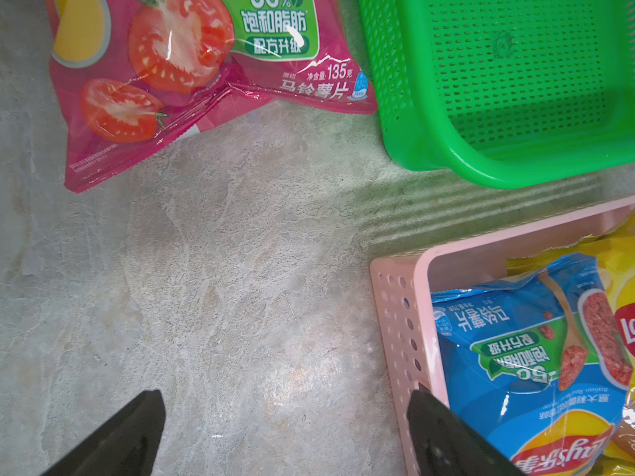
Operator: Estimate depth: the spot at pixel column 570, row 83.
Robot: Roughly 337 millimeters.
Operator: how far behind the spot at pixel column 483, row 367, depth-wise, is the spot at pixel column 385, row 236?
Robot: My estimate is 63 millimeters.
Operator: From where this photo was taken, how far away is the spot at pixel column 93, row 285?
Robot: It's about 182 millimeters away.
